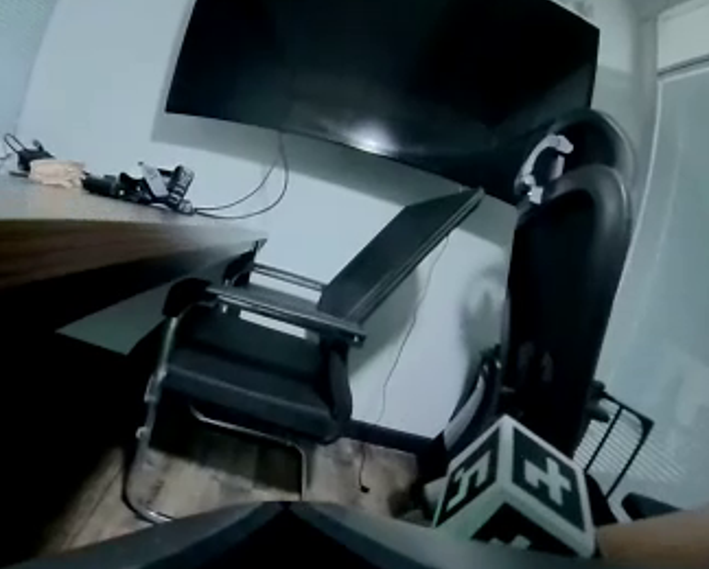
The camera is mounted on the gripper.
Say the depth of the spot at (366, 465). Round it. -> 118cm
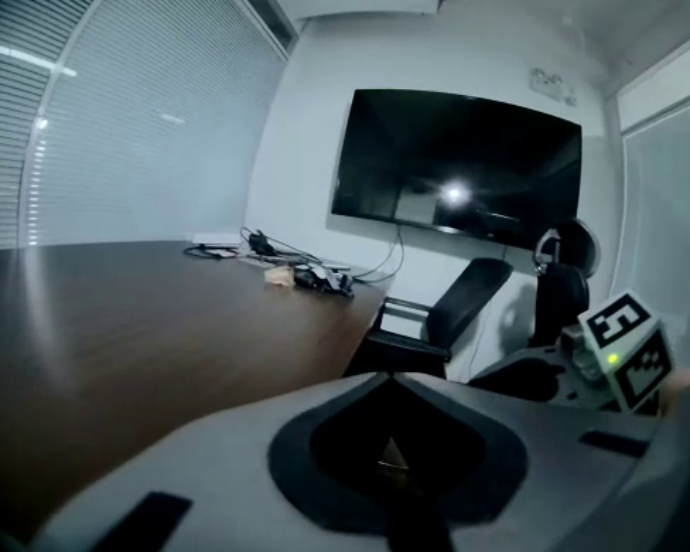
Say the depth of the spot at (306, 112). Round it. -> 127cm
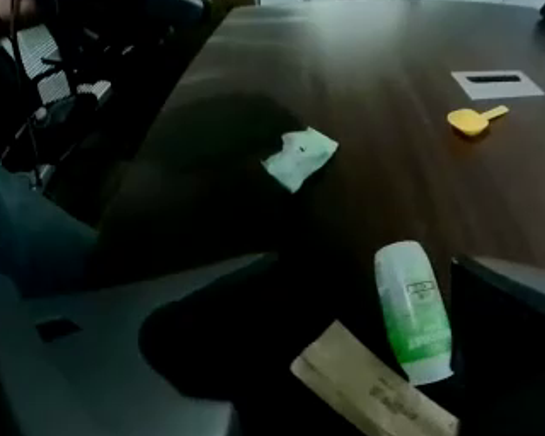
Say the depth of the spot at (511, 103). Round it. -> 25cm
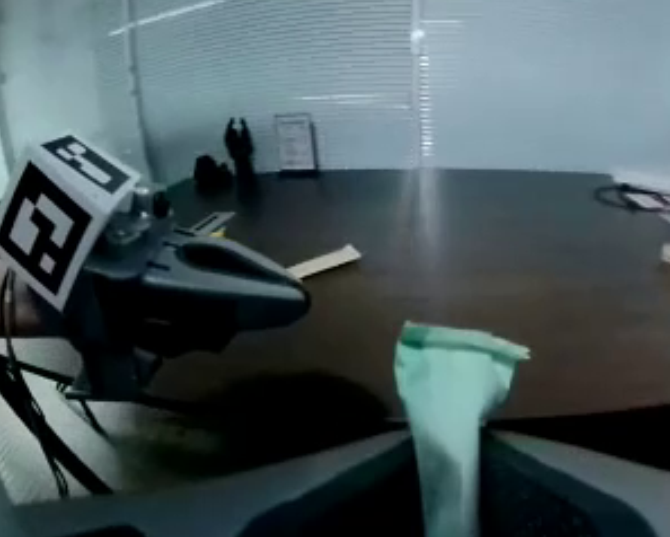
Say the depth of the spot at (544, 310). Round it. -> 44cm
